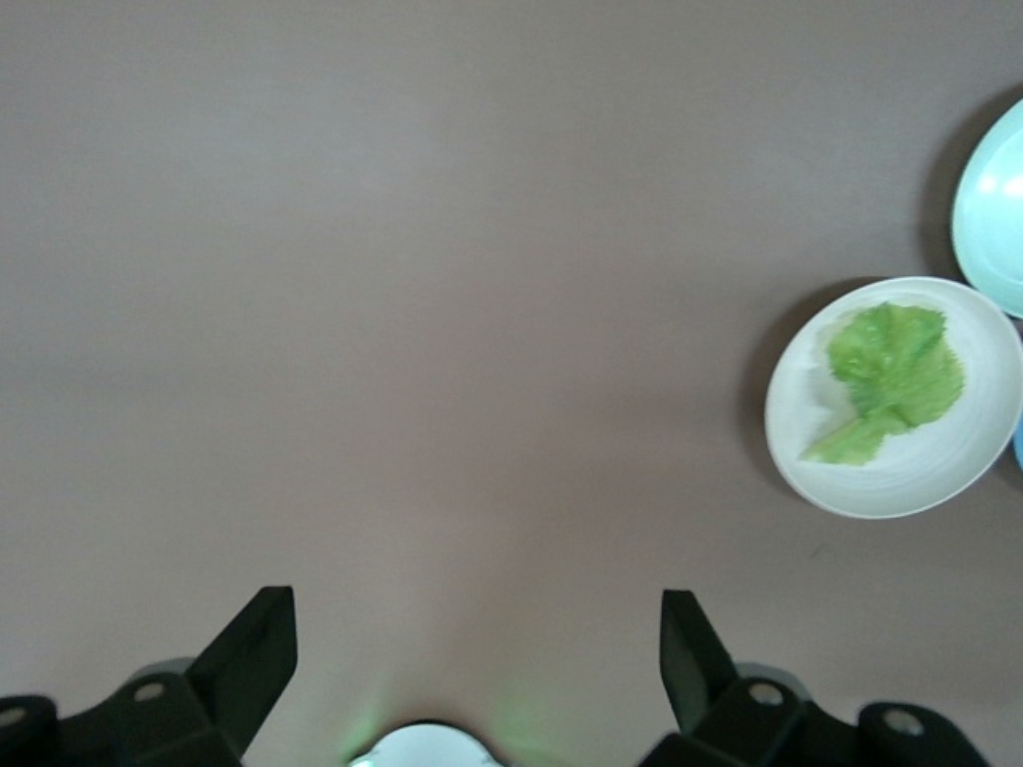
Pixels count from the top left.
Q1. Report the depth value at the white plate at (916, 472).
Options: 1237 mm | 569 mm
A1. 569 mm

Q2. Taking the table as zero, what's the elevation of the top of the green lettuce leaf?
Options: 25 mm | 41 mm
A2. 25 mm

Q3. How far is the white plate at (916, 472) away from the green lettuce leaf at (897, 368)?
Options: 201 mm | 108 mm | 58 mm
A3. 108 mm

